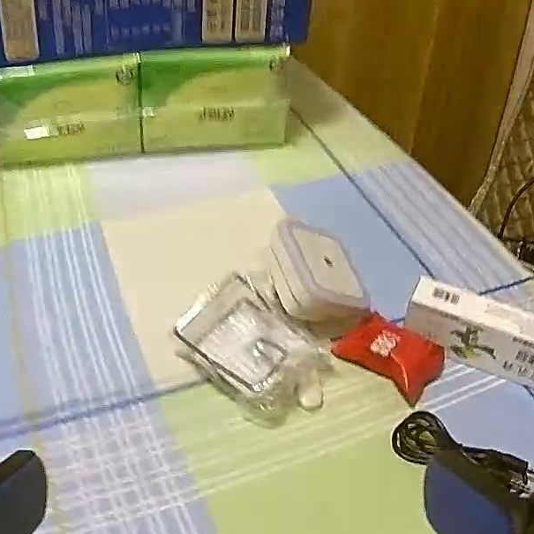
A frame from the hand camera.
**Question:** Which is the smaller physical object here, the red packet or the small white square box at pixel (315, 274)?
**Answer:** The red packet

**Question:** To bring the long white carton at pixel (501, 340) to the red packet, is the motion to the right or to the left in the image?
**Answer:** Left

**Question:** Would a person carrying the long white carton at pixel (501, 340) over to the small white square box at pixel (315, 274) have to move it toward the right or the left side of the photo?
**Answer:** Left

